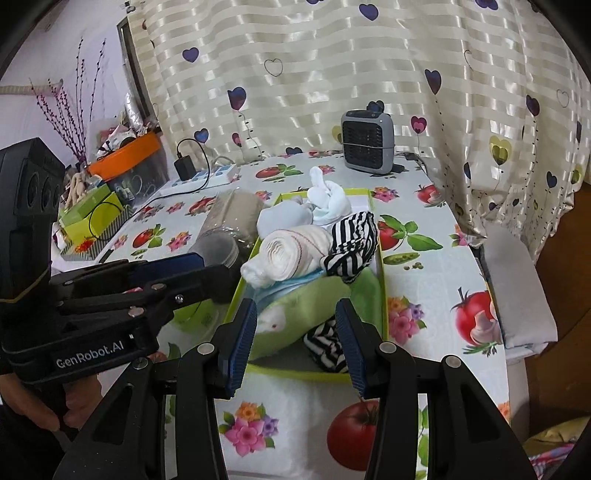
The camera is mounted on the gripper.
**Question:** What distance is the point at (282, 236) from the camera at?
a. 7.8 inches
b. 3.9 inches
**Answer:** a

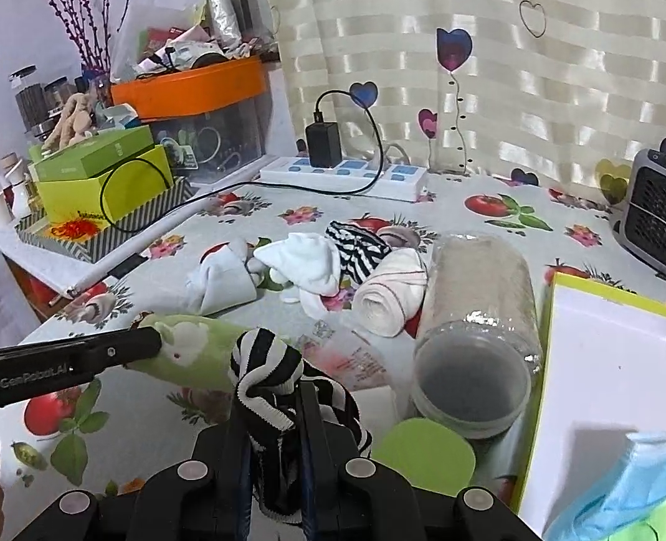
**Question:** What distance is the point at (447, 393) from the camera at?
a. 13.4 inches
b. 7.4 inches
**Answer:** b

